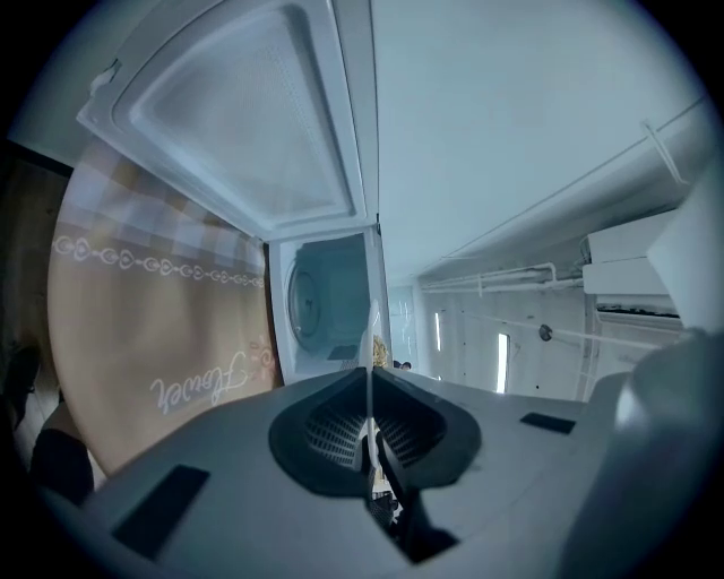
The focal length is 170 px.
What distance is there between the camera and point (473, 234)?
4.610 feet

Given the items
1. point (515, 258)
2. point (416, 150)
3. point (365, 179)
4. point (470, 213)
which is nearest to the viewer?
point (365, 179)

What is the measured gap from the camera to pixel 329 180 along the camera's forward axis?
194 millimetres

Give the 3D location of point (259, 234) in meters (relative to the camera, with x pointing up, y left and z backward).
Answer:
(0.098, 0.197, -0.283)

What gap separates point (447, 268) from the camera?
3.641m

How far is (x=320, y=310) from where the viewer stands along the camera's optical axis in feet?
1.736

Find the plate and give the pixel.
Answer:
(369, 344)

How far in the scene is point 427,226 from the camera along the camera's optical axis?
1.216 meters

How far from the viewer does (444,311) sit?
5211mm

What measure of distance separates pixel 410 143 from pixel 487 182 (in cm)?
47.7

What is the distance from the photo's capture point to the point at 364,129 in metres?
0.123

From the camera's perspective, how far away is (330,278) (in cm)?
58.1

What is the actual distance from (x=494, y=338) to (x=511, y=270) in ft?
7.477

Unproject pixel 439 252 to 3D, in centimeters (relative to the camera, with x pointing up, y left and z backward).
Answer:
(44.4, -97.2, -210.3)

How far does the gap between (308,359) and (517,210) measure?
1468 mm

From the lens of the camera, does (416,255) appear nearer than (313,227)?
No

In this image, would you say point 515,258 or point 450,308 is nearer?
point 515,258

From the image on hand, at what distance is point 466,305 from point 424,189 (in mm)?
4715
